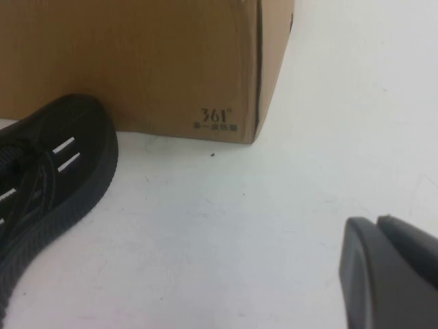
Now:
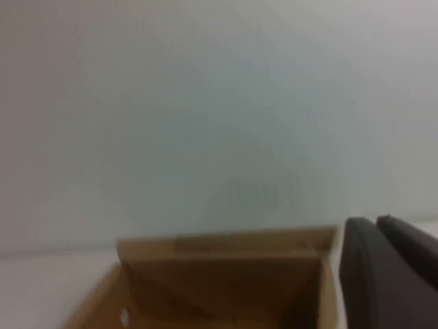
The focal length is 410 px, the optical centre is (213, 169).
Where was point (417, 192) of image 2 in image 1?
out of view
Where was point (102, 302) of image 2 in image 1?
out of view
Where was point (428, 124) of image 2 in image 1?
out of view
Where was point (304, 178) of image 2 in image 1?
out of view
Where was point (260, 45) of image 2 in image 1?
out of view
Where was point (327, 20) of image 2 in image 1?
out of view
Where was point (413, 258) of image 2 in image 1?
on the gripper
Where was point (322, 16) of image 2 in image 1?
out of view
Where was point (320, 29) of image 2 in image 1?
out of view
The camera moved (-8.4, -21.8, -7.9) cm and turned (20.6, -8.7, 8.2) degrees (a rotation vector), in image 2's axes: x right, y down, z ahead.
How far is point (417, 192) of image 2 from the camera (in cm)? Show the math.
Same point in image 1: out of view, so can't triangulate
Estimated depth ~ 68.9 cm
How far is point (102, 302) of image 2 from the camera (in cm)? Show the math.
Same point in image 1: out of view, so can't triangulate
Estimated depth ~ 49.3 cm
